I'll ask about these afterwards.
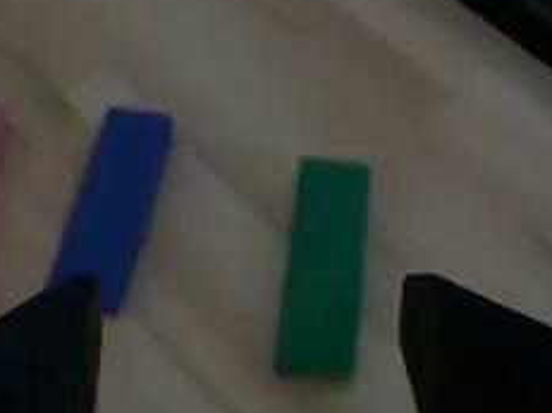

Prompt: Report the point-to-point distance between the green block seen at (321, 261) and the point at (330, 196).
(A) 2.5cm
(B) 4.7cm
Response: A

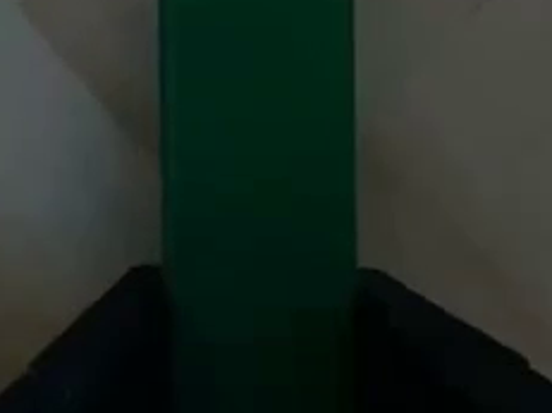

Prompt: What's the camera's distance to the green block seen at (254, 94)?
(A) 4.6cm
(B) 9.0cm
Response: B

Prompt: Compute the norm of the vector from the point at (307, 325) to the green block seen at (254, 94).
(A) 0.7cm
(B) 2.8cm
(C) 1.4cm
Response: B

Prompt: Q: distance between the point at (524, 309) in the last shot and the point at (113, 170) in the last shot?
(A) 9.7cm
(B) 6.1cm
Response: B

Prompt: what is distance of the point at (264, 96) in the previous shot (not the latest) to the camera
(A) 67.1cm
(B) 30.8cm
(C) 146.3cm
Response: B

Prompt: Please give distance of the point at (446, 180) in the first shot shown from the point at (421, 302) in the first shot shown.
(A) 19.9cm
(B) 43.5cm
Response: A

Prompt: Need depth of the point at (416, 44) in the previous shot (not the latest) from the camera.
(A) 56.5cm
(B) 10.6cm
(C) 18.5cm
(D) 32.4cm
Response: D

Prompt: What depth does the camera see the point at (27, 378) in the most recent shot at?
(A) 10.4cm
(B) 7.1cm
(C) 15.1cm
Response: B

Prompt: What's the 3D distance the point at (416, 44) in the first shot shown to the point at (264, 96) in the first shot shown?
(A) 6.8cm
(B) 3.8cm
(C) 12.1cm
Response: A

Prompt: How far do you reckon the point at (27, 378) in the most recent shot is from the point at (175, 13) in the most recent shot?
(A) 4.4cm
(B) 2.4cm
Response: A

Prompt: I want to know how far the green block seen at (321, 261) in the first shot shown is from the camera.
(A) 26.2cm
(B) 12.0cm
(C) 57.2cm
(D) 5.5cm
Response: A

